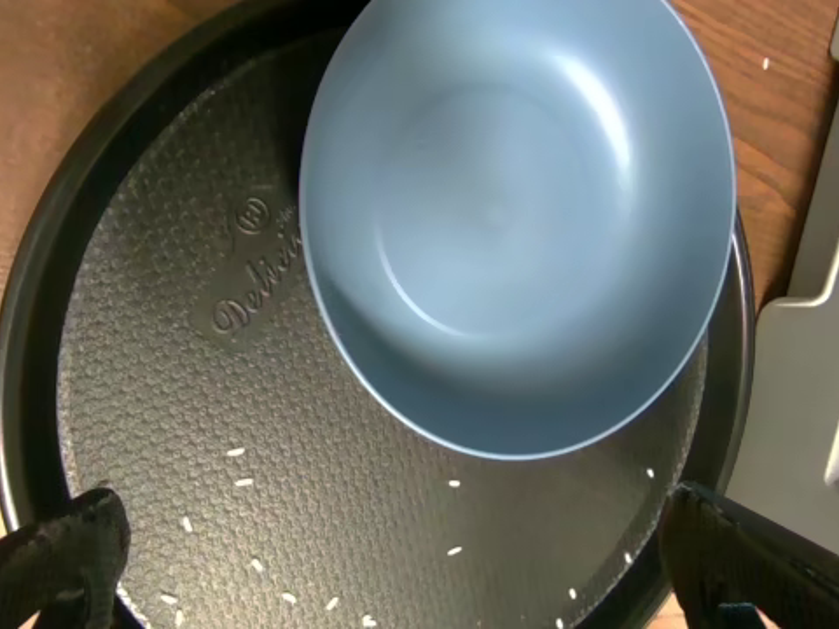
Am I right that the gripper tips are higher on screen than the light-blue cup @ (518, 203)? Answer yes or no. No
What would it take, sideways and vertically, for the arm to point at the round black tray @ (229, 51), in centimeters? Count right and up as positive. [-6.0, 6.8]
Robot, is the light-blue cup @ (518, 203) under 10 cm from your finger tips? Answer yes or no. No
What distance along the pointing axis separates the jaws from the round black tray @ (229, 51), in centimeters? 15.7
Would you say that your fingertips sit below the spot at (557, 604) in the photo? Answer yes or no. No
